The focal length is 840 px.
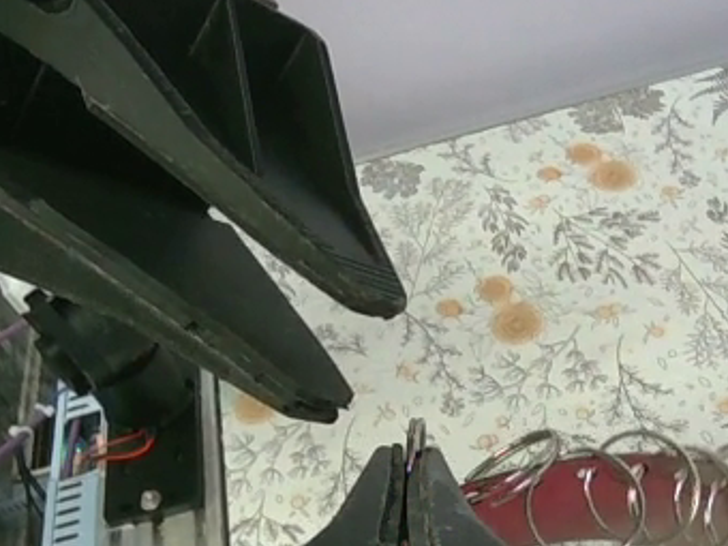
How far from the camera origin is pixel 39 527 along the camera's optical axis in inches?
23.56

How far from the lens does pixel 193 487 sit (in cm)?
57.8

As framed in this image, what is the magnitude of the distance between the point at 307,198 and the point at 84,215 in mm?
43

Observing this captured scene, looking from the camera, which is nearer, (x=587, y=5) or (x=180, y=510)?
(x=180, y=510)

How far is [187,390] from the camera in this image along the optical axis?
628mm

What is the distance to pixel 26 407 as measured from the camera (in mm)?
687

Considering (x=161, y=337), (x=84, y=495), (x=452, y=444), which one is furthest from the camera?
(x=84, y=495)

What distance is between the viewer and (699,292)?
2.002ft

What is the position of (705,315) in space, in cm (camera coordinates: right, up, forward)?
(24.8, -3.1, 59.4)

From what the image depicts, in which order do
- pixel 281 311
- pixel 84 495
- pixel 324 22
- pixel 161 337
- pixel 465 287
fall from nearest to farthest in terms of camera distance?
pixel 161 337
pixel 281 311
pixel 84 495
pixel 465 287
pixel 324 22

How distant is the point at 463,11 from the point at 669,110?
0.211 meters

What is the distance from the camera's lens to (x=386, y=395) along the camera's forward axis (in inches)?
23.94

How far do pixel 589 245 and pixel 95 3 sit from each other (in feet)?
1.860

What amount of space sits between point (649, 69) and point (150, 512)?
652mm

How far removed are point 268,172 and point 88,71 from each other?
35mm

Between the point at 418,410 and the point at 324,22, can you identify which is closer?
the point at 418,410

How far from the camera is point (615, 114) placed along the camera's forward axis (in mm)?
779

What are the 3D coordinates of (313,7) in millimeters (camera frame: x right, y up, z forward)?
(-44, 237, 784)

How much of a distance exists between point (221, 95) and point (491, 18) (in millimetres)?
686

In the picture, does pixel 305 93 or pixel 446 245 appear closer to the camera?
pixel 305 93

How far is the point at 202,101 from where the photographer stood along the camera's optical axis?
0.573ft

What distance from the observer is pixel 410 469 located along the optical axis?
0.130 m

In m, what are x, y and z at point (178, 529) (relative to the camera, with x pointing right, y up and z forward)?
(-0.127, -0.176, 0.567)
